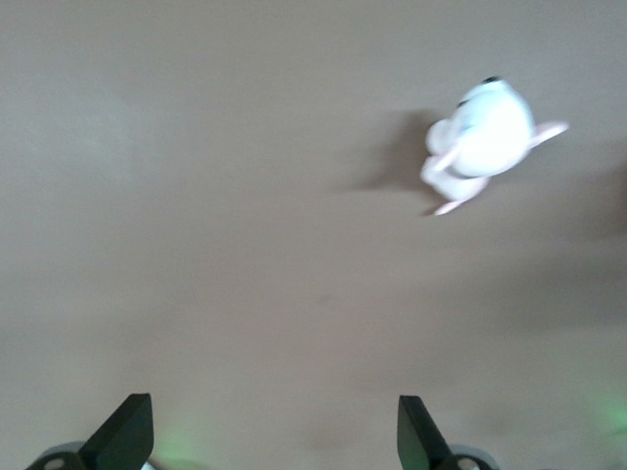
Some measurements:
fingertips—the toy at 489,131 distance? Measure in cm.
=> 43.7cm
